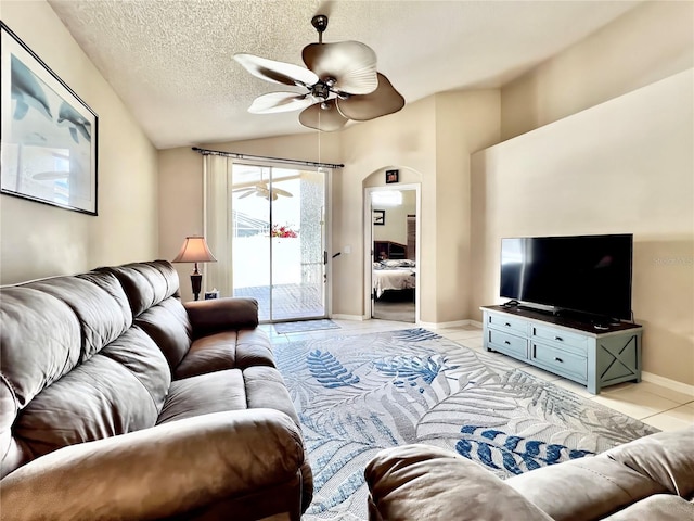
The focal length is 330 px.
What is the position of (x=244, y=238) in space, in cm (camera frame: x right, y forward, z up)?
(-145, 461, 31)

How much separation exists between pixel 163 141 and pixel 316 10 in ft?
8.77

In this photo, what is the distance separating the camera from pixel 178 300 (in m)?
2.61

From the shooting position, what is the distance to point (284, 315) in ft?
16.0

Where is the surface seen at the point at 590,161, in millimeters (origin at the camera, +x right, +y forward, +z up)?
(2319, 3104, 945)

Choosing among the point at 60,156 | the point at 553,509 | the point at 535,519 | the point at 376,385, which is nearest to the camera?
the point at 535,519

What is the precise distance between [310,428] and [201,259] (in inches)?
85.1

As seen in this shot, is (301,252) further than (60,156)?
Yes

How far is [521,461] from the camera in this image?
1681 millimetres

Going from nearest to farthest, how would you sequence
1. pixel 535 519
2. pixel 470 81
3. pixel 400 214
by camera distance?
pixel 535 519, pixel 470 81, pixel 400 214

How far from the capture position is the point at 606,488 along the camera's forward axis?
81cm

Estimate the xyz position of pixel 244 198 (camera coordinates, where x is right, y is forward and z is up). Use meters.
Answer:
(-1.45, 4.60, 0.88)

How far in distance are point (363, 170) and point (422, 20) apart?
2384 millimetres

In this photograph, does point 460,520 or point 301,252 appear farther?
point 301,252

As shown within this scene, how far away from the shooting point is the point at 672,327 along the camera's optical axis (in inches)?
101

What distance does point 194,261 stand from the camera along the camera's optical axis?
335cm

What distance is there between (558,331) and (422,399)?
1352 mm

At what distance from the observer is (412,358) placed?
3.26m

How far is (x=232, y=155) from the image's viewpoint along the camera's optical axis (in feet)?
14.3

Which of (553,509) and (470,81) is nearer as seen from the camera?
(553,509)

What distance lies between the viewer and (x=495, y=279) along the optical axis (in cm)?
424

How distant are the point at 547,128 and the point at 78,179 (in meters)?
4.20

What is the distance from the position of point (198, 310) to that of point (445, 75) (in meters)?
3.63
